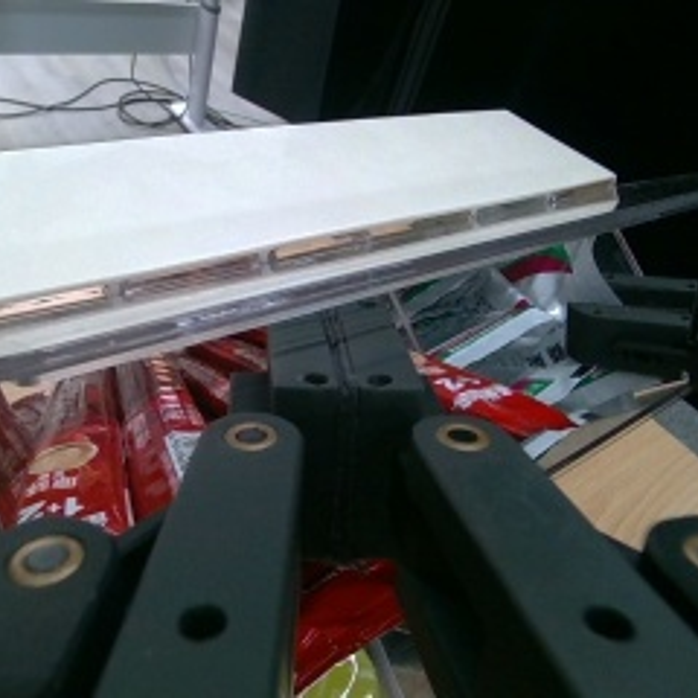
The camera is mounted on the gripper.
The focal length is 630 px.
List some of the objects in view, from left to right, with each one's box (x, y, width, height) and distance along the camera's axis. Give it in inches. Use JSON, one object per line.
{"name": "red snack packet", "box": [116, 358, 90, 163], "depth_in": 6.2}
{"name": "red snack packet", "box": [174, 355, 56, 64], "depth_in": 7.4}
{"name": "red snack packet", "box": [186, 337, 82, 38], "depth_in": 8.1}
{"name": "red snack packet", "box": [294, 561, 110, 131], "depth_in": 5.5}
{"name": "red snack packet", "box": [413, 352, 163, 87], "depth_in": 6.2}

